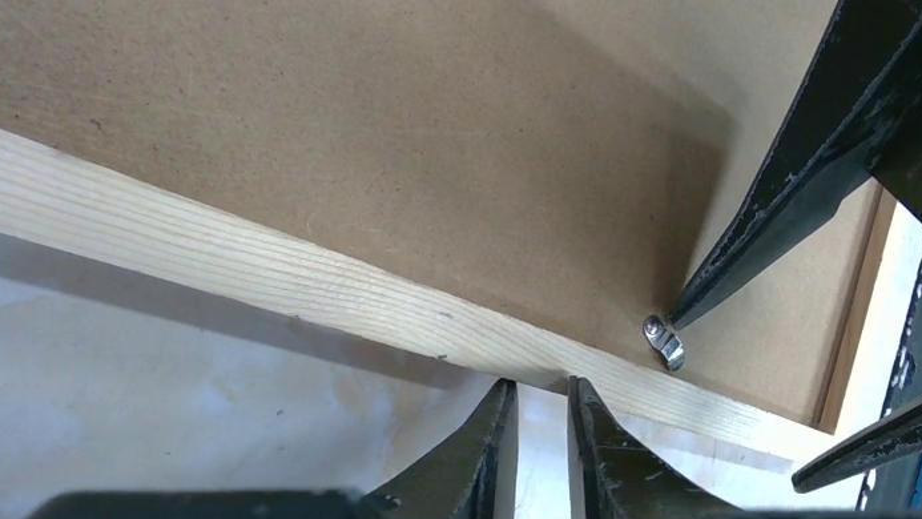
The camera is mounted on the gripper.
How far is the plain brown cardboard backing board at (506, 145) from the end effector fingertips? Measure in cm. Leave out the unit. 6.4
